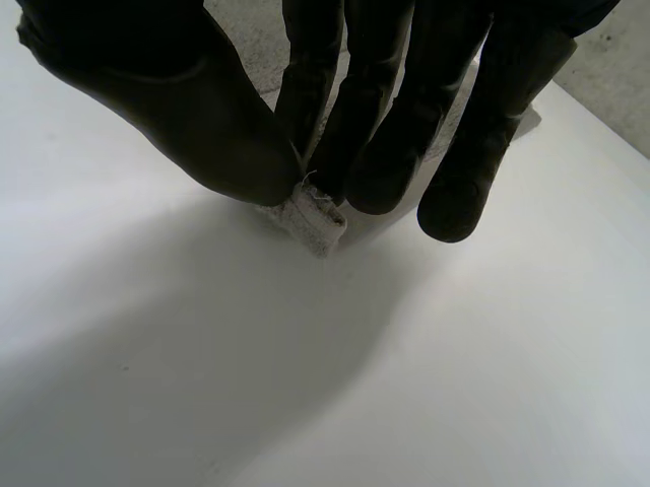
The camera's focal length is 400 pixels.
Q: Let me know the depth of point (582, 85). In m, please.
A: It's about 0.575 meters away.
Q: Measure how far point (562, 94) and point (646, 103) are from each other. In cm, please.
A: About 10.3 centimeters.
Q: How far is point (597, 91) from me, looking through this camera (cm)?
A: 56.6 centimeters.
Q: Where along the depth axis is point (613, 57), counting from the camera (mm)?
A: Roughly 542 millimeters.
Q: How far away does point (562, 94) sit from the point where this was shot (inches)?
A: I'd say 22.2 inches.
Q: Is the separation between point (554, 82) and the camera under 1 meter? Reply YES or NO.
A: YES
